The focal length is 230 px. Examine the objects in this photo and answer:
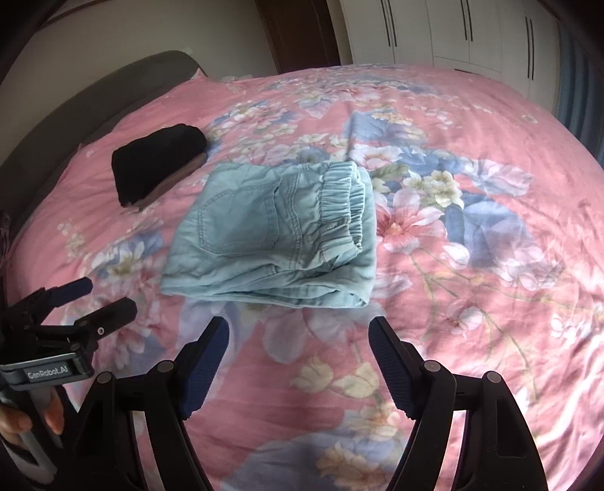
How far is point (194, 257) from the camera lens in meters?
0.251

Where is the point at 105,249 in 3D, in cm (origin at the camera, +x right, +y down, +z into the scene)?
(-43.8, -2.3, 38.6)

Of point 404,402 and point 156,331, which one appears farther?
point 156,331

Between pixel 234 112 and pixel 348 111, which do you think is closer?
pixel 348 111

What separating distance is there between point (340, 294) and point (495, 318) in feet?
0.514

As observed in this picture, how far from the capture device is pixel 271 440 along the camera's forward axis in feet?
0.483

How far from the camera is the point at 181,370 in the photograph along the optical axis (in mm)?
69

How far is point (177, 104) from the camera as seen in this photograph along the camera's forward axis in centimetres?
77.4

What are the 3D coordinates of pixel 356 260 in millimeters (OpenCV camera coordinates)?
(52, 1, 212)

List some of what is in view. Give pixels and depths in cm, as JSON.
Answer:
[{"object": "pants", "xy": [272, 241], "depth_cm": 25.0}]

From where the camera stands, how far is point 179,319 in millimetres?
239

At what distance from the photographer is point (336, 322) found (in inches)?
7.89

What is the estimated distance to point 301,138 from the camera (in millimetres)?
409

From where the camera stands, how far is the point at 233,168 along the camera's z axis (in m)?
0.314

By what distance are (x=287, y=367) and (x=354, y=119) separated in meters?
0.442

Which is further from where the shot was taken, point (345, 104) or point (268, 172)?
point (345, 104)

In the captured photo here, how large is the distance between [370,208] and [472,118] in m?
0.423

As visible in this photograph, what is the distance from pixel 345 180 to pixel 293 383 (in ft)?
0.641
